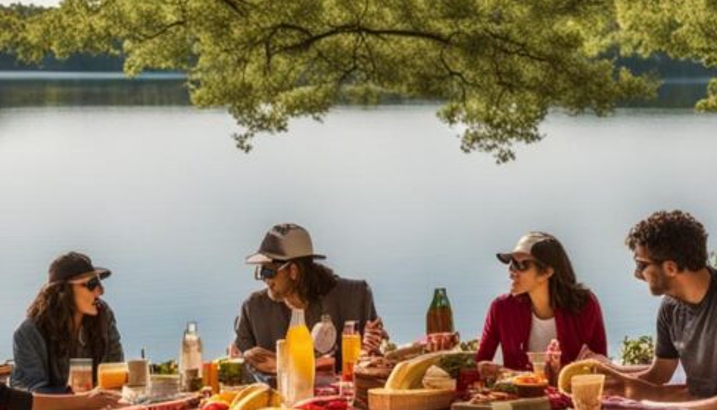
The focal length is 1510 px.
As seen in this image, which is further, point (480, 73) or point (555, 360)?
point (480, 73)

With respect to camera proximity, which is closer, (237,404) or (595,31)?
(237,404)

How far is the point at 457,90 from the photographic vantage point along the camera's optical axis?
863 centimetres

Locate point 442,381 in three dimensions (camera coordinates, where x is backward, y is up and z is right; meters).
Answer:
(-4.52, -0.52, 0.25)

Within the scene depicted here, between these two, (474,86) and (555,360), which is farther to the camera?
(474,86)

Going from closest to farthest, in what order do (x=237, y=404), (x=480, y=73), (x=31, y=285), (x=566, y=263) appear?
(x=237, y=404), (x=566, y=263), (x=480, y=73), (x=31, y=285)

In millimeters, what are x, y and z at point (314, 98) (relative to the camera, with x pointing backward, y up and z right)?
(-8739, 617, -256)

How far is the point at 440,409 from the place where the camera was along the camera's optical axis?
14.8 feet

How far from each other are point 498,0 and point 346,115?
54995mm

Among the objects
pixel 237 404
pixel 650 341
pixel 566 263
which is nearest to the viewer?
pixel 237 404

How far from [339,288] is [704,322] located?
1.66 m

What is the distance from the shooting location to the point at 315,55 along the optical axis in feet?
28.1

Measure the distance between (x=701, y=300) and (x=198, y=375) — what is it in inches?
63.5

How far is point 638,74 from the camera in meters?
8.79

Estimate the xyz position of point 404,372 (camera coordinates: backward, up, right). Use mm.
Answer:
(-4506, -496, 135)

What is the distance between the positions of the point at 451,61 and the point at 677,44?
1289 millimetres

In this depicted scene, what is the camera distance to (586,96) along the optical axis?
27.2 ft

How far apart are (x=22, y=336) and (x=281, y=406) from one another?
157 cm

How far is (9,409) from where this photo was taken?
4.65 meters

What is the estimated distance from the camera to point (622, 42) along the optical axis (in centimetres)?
977

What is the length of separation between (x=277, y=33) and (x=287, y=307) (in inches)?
113

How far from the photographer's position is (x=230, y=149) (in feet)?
141

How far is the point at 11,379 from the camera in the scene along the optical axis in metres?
5.78
